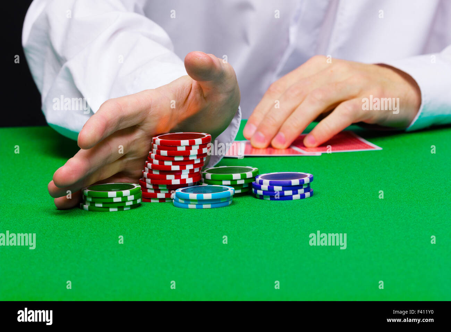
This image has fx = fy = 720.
The real-world distance between the point at (x=44, y=252) and the purple poker chip near (x=284, y=178) is approximately 19cm.
The image puts the blue poker chip near (x=204, y=192) at a depth of 49cm.
From where the picture was taken, the red poker chip near (x=175, y=162) is about 50cm away.
Of the green poker chip near (x=108, y=208) and the point at (x=69, y=44), the one in front from the camera's view is the green poker chip near (x=108, y=208).
Checking the point at (x=332, y=265) against the point at (x=193, y=170), the farther from the camera turns out to be the point at (x=193, y=170).
From where the picture was taken, the purple poker chip near (x=284, y=178) is about 52cm away.
Relative to the camera, the point at (x=44, y=252) sits at a depth of 40cm.
